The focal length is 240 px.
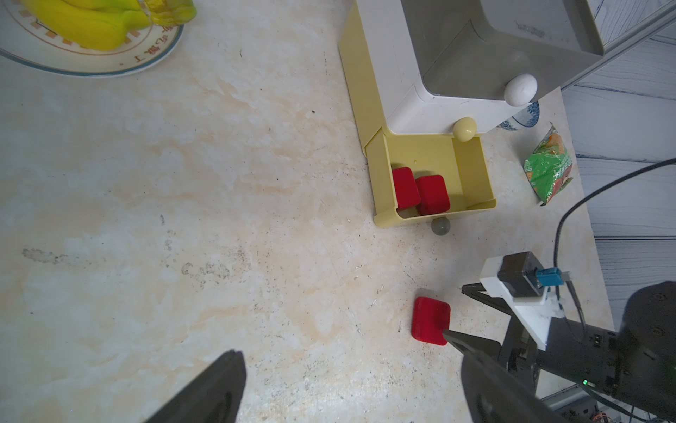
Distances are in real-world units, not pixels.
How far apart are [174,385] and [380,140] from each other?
346 mm

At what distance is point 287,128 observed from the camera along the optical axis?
32.9 centimetres

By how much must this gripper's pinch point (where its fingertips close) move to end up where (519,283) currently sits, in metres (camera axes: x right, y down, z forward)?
(0.164, 0.003, 0.127)

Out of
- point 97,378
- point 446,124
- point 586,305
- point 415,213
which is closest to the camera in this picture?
point 97,378

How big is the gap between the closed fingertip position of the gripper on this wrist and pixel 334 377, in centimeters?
23.7

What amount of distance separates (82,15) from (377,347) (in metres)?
0.460

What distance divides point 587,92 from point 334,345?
87.9 centimetres

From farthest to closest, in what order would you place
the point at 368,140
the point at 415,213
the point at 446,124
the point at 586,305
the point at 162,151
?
the point at 586,305 → the point at 415,213 → the point at 368,140 → the point at 446,124 → the point at 162,151

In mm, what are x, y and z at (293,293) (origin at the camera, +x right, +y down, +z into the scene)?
(-64, 82, 292)

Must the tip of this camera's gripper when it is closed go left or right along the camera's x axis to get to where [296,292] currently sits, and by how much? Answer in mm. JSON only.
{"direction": "left", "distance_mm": 61}

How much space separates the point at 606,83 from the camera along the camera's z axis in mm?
602

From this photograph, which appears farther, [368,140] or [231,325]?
[368,140]

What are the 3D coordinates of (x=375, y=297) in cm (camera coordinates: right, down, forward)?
(4.4, 10.0, 33.4)

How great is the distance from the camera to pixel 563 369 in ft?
0.747

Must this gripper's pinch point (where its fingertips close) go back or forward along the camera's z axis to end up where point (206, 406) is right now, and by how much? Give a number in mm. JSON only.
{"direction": "back", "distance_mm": 20}

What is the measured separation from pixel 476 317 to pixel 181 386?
0.420 metres

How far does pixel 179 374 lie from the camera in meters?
0.237

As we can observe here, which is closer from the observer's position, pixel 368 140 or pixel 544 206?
pixel 368 140

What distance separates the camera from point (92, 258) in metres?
0.227

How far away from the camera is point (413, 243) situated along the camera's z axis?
1.238 feet

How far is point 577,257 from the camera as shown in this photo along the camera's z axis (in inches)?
21.78

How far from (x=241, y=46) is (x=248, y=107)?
8.5 cm

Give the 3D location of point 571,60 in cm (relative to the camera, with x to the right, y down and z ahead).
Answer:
(22.2, -15.0, 23.2)

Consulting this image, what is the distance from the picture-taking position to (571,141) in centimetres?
63.6

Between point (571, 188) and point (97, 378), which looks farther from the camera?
point (571, 188)

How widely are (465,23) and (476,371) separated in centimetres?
23.3

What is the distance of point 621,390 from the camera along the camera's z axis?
202mm
